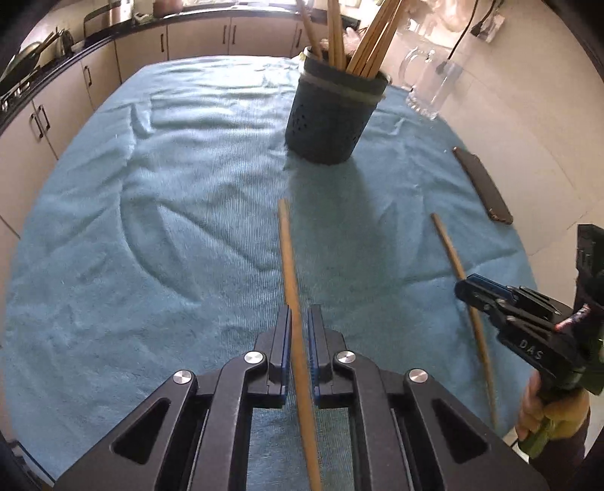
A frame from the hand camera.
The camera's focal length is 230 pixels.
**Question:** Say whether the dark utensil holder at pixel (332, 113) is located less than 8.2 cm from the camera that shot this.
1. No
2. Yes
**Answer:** 1

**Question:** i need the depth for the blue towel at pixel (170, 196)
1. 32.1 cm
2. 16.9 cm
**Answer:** 2

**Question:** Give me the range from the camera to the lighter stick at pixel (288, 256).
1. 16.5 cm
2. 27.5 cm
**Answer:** 1

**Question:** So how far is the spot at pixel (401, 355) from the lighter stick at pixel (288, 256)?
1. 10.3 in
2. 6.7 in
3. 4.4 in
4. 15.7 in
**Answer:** 3

